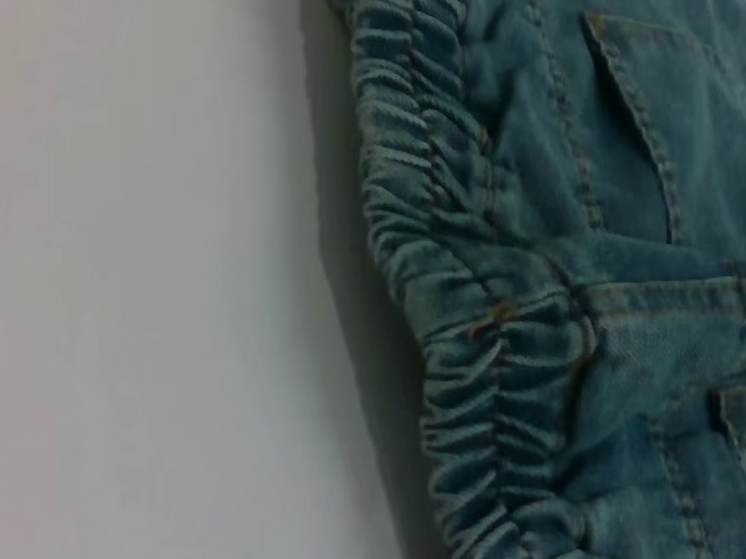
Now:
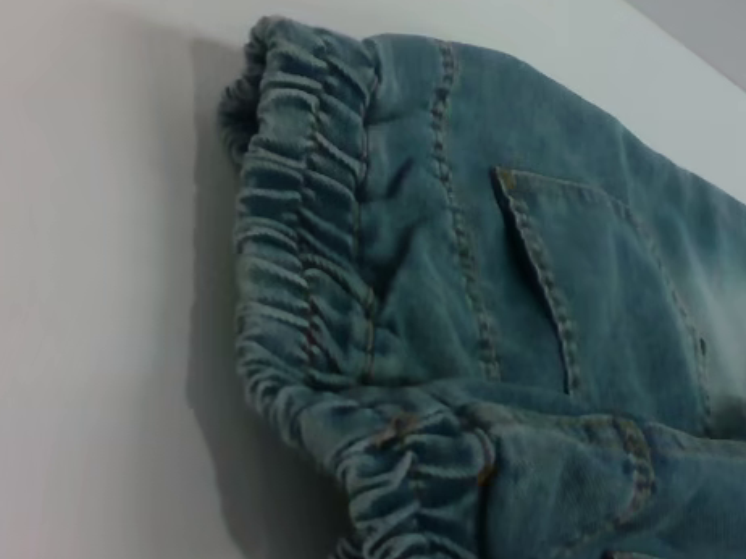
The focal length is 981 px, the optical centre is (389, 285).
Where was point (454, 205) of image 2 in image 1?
[549, 50]
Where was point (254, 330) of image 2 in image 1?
[379, 174]
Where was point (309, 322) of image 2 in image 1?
[430, 162]
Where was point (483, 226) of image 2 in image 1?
[578, 71]
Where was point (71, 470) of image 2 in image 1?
[224, 303]
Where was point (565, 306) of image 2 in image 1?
[664, 147]
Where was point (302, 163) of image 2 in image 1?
[410, 3]
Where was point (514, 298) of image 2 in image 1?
[612, 142]
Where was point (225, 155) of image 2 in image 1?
[325, 2]
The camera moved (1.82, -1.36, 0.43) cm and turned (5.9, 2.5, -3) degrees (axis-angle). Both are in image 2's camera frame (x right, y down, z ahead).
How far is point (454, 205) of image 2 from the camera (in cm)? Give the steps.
Match in image 1: (549, 50)
Lens distortion: small
Without the rotation = (549, 50) rotated by (-5.9, -2.5, 3) degrees = (512, 163)
Parallax in x = 512 - 454 = 58 px
Pixels from centre = 512 - 389 = 123 px
Depth = (focal length * move right - pixels from centre * move ahead) / parallax = (981 * 1.82 - 123 * 0.43) / 58 = (1785.42 - 52.89) / 58 = 1732.53 / 58 = 29.9 cm
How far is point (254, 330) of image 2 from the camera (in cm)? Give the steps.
Match in image 1: (379, 174)
Lens distortion: small
Without the rotation = (379, 174) rotated by (-5.9, -2.5, 3) degrees = (339, 274)
Parallax in x = 339 - 254 = 85 px
Pixels from centre = 339 - 389 = -50 px
Depth = (focal length * move right - pixels from centre * move ahead) / parallax = (981 * 1.82 - (-50) * 0.43) / 85 = (1785.42 - (-21.5)) / 85 = 1806.92 / 85 = 21.3 cm
